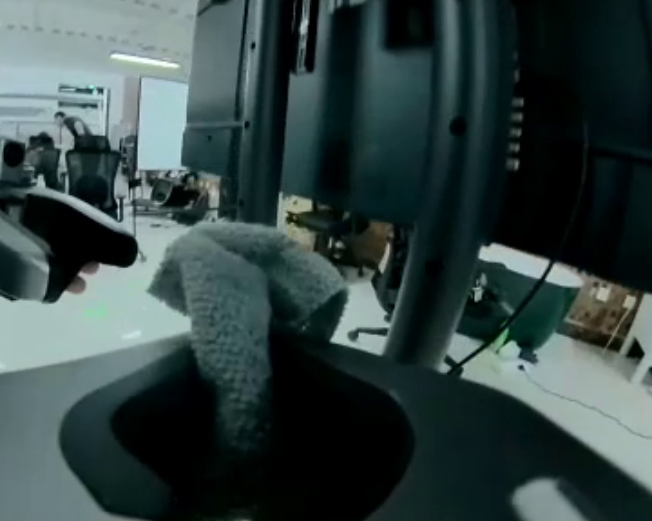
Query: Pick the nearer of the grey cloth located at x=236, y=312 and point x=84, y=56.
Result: The grey cloth located at x=236, y=312.
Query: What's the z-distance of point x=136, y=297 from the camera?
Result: 1.73 metres.
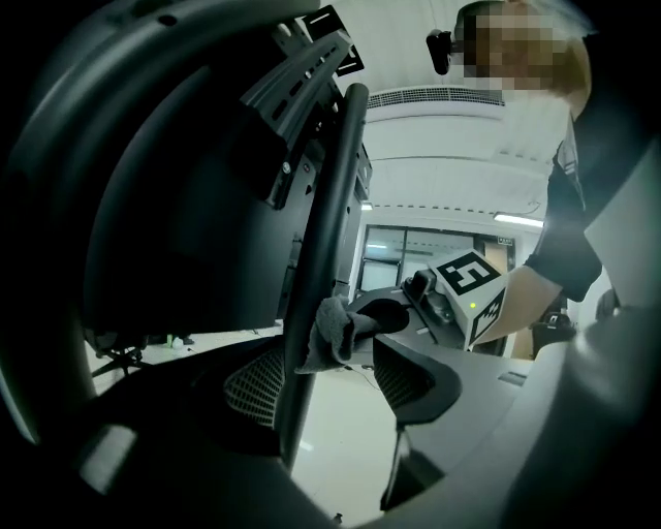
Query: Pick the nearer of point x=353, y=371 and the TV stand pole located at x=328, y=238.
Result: The TV stand pole located at x=328, y=238.
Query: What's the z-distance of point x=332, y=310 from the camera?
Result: 0.13 metres.
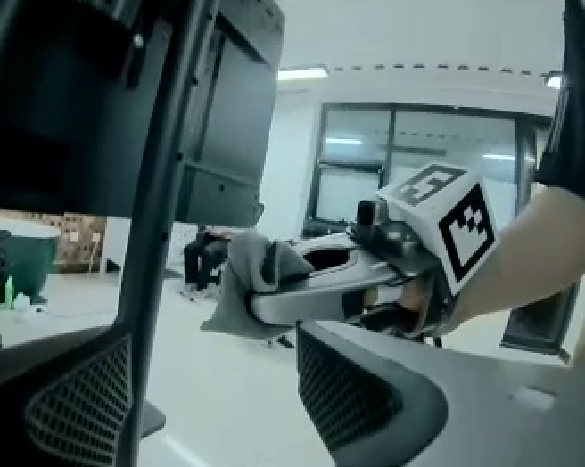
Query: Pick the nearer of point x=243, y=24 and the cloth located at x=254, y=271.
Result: The cloth located at x=254, y=271.
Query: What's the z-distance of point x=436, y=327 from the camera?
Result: 0.21 metres.
